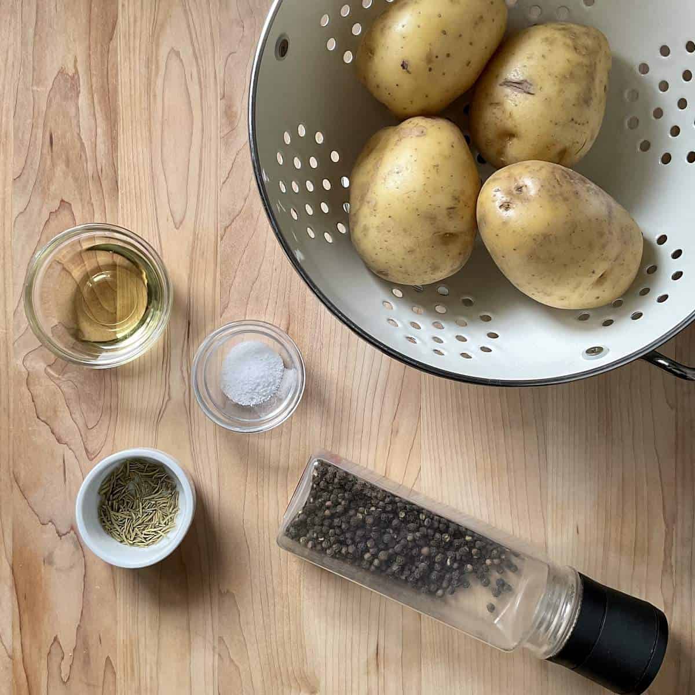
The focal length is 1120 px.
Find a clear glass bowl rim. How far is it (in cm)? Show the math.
Position in the image: (76, 235)
Edge pixels: (39, 249), (156, 340)
Size in pixels = √((156 - 39)² + (340 - 249)²) = 148 px
Physical size ≈ 7.8 cm
Distance = focal length · physical size / size in pixels = 1120 · 7.8 / 148 = 59.0 cm
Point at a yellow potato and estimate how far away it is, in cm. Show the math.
Position in the image: (414, 202)
Edge pixels: (408, 284), (421, 117)
Size in pixels = √((421 - 408)² + (284 - 117)²) = 168 px
Physical size ≈ 7.6 cm
Distance = focal length · physical size / size in pixels = 1120 · 7.6 / 168 = 50.7 cm
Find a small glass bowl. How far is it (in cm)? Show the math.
Position in the image: (65, 282)
Edge pixels: (25, 281), (170, 310)
Size in pixels = √((170 - 25)² + (310 - 281)²) = 148 px
Physical size ≈ 7.8 cm
Distance = focal length · physical size / size in pixels = 1120 · 7.8 / 148 = 59.0 cm
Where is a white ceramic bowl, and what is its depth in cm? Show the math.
Position in the image: (112, 545)
Edge pixels: (84, 542), (189, 475)
Size in pixels = √((189 - 84)² + (542 - 475)²) = 125 px
Physical size ≈ 6.4 cm
Distance = focal length · physical size / size in pixels = 1120 · 6.4 / 125 = 57.3 cm
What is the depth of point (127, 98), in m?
0.592
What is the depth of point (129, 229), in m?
0.597
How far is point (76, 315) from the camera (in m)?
0.603
